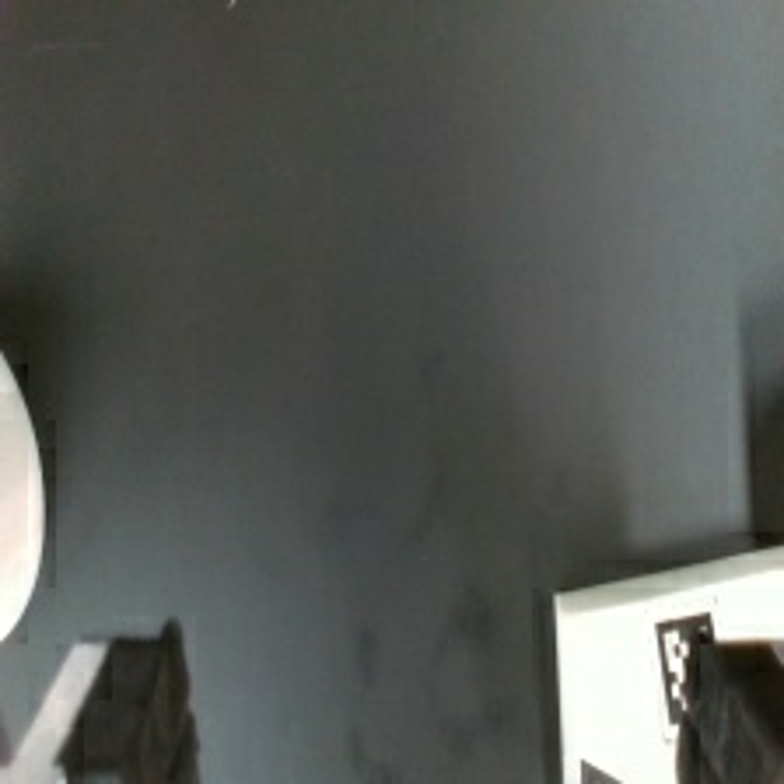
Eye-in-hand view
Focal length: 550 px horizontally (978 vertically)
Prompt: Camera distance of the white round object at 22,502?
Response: 0.209 meters

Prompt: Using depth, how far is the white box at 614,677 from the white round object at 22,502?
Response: 0.225 meters

